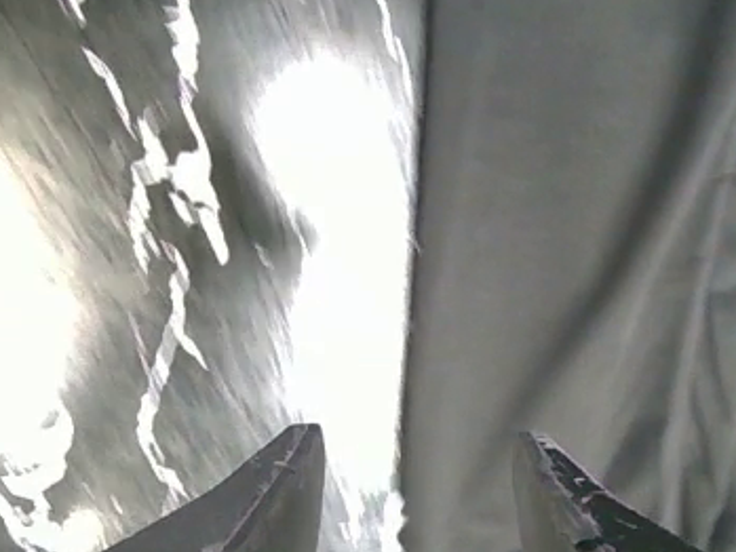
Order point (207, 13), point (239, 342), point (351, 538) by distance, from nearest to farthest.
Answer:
point (207, 13)
point (239, 342)
point (351, 538)

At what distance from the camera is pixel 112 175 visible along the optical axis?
0.224 metres

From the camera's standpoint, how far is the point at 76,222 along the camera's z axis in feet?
0.737

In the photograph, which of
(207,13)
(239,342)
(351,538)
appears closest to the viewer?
(207,13)

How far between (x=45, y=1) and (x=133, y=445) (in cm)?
12.0

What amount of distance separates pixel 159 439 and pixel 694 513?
195mm

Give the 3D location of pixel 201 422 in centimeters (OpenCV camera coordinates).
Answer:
(-4.9, 4.4, 24.4)

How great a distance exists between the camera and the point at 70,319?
0.753 feet

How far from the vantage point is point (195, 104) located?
224mm

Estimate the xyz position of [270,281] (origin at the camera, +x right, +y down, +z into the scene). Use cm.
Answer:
(-2.7, 0.2, 24.0)

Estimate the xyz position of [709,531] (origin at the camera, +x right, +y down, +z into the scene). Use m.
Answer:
(0.130, 0.098, 0.298)

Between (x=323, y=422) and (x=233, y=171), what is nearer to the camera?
(x=233, y=171)

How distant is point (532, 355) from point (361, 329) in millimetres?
58

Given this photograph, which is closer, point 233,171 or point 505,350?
point 233,171

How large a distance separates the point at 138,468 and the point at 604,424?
15.3cm

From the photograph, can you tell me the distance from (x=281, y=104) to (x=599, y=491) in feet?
0.498

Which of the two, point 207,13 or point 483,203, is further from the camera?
point 483,203

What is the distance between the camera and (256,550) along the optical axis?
0.098m

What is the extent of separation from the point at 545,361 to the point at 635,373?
35 millimetres

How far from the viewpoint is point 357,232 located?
24.2cm

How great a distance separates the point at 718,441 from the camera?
0.288 m

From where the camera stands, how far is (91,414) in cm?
23.7

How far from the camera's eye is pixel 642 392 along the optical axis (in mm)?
276
